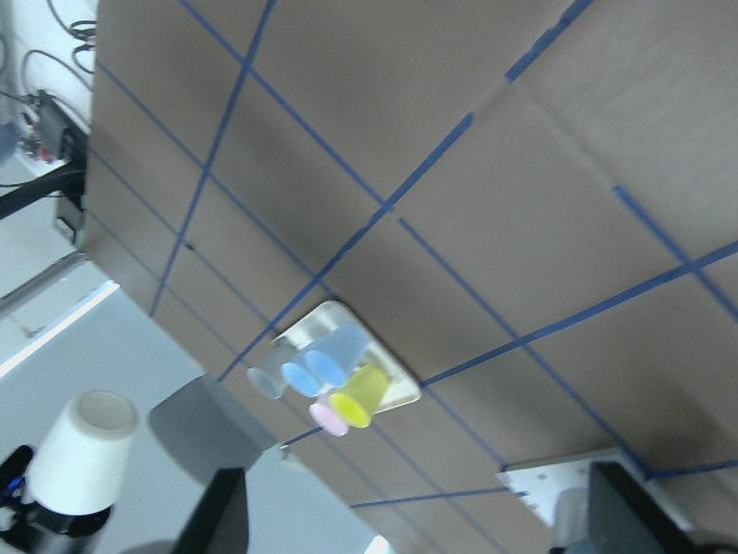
From the camera, how far is the spot at (262, 33)? Answer: 62.9 centimeters
distance from camera to the spot at (188, 430)? Answer: 209.7 centimeters
Could you tell me how far apart the spot at (188, 430) and the spot at (642, 46) really are? Answer: 203.5 centimeters
Distance, the spot at (213, 205) to the spot at (262, 33)? Answer: 35.6 centimeters
What's the distance to the spot at (484, 241) from the camera position? Answer: 63.4 centimeters
Report the point-to-point distance between the spot at (481, 251) and the spot at (484, 241). Answer: 1.4 centimeters
Could you estimate how far the spot at (213, 205) is from the camera? Answer: 91.9 centimeters
